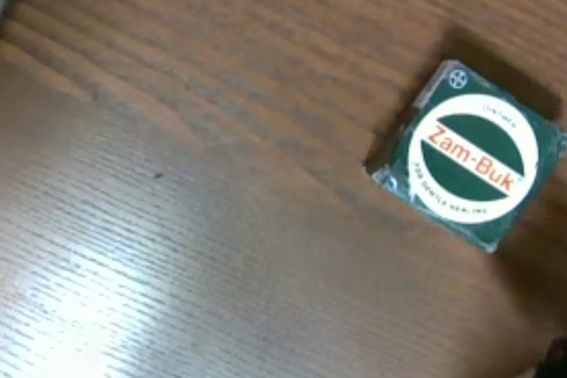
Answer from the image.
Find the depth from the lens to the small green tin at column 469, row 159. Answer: Roughly 28.7 centimetres.
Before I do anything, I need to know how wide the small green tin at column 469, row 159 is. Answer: 6.4 centimetres or so.
